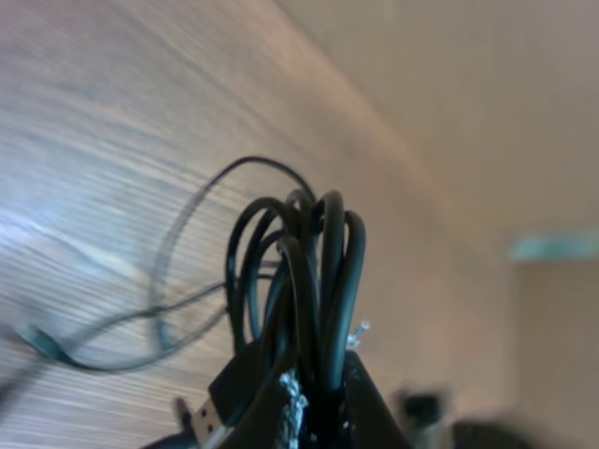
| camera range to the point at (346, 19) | 0.527 m |
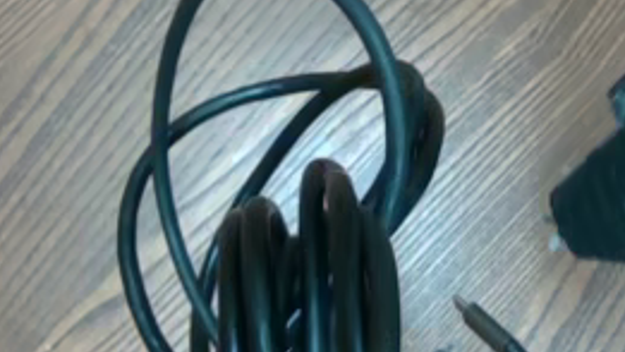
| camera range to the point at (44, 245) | 0.403 m |
